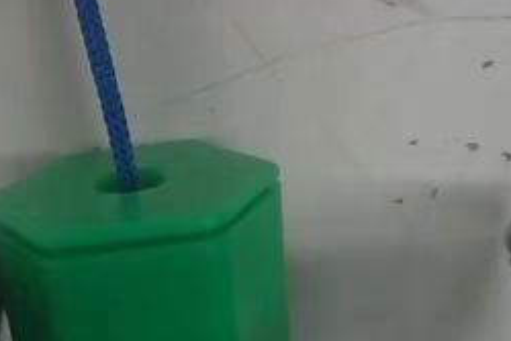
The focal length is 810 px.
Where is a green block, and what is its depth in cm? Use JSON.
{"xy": [142, 297], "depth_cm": 8.0}
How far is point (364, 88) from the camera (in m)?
0.103
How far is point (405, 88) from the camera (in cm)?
10.3
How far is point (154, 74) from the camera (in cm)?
10.1
